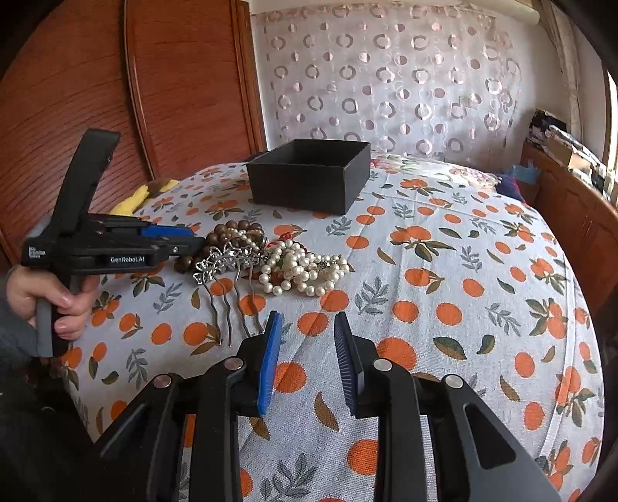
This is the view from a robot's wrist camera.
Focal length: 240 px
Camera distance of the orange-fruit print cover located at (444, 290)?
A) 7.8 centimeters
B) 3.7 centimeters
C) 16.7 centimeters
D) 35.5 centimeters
C
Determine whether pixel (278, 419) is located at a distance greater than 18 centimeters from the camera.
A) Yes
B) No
B
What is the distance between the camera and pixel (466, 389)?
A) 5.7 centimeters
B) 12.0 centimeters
A
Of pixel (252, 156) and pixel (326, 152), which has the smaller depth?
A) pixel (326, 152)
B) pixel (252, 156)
A
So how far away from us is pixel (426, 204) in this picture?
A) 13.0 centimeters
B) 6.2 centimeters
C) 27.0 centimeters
C
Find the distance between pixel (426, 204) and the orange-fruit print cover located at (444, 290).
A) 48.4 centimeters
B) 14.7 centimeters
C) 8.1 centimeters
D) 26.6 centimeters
B
